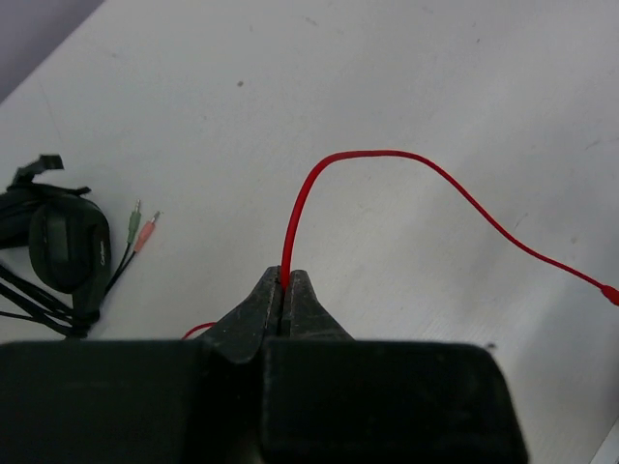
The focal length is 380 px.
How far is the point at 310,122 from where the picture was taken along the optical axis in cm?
40.7

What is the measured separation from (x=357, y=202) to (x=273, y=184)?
0.089 meters

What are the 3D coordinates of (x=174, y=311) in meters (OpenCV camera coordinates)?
(-0.125, 0.075, 0.371)

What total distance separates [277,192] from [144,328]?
187mm

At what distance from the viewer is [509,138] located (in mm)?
386

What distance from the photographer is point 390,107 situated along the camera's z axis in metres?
0.404

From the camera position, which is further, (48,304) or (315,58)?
(315,58)

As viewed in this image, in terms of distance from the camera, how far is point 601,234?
14.04 inches

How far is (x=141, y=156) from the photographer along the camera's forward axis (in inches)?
16.28

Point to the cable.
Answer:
(387, 155)

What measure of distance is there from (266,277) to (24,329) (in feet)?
1.215

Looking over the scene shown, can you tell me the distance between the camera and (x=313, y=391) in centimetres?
3.2

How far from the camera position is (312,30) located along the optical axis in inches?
17.09

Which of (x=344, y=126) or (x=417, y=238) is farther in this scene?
(x=344, y=126)

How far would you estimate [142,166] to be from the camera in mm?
410

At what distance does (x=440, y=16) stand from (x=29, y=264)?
519 millimetres

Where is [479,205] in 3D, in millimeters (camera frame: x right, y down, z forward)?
(174, -30, 372)
